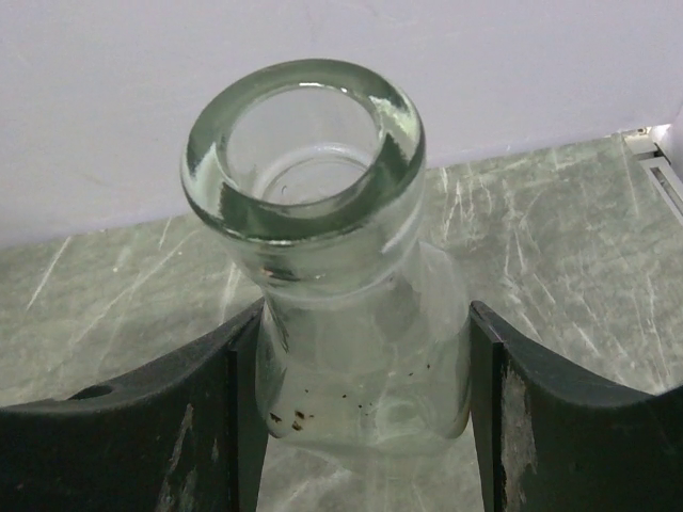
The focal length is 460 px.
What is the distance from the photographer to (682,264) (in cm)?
31.1

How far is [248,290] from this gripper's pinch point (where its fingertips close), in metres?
0.213

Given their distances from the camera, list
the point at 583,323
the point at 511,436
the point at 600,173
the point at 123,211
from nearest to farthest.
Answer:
the point at 511,436
the point at 583,323
the point at 600,173
the point at 123,211

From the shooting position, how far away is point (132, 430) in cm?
6.7

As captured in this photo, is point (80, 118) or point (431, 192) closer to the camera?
point (80, 118)

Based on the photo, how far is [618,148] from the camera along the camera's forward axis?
37.6 cm

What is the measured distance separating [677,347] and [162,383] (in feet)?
1.057

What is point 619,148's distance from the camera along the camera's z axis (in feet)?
1.232

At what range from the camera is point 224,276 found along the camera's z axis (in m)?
0.357

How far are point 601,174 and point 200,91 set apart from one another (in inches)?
12.39

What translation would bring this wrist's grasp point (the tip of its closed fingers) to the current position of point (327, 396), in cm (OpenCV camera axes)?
(-1.4, 1.7, -3.1)

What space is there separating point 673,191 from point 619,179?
2.01 inches

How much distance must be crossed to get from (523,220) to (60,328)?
0.351 metres

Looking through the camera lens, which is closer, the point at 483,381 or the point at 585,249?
the point at 483,381

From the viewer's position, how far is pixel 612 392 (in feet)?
0.228

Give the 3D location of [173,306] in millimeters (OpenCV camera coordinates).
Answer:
(-120, 37, 349)

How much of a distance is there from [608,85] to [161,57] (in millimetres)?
325

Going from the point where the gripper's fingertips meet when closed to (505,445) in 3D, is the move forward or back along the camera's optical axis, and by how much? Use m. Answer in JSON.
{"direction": "back", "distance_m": 0.054}

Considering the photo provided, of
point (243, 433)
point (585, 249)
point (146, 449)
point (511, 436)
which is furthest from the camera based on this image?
point (585, 249)

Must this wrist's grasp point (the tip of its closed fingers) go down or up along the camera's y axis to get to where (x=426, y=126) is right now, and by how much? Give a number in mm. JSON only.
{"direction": "up", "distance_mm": 119}

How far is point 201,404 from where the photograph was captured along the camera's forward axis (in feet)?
0.291

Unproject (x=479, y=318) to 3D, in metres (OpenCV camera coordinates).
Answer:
(0.038, 0.017, 0.123)

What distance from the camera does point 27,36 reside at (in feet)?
0.891

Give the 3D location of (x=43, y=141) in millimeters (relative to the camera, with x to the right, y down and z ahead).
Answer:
(-198, -77, 329)

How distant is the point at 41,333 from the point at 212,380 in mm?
319

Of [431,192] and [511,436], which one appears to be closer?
[511,436]

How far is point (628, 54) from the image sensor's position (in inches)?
12.74
